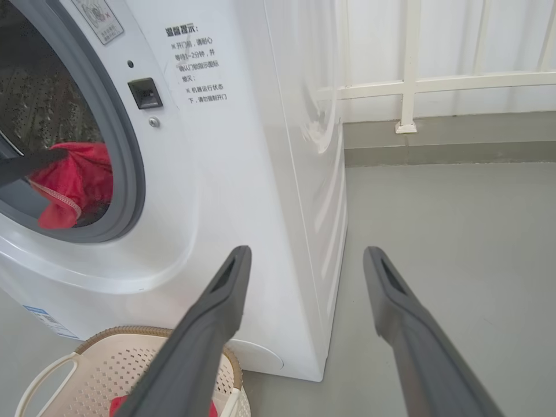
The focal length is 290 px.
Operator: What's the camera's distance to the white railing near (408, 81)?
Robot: 86.3 cm.
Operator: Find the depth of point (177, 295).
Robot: 36.6 cm.
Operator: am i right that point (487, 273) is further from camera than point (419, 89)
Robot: No.
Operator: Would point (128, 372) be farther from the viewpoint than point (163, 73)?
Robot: Yes.
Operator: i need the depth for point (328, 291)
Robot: 44.2 cm.
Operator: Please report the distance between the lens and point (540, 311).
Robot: 45.7 cm.
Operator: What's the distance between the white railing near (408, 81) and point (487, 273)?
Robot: 62.7 cm.
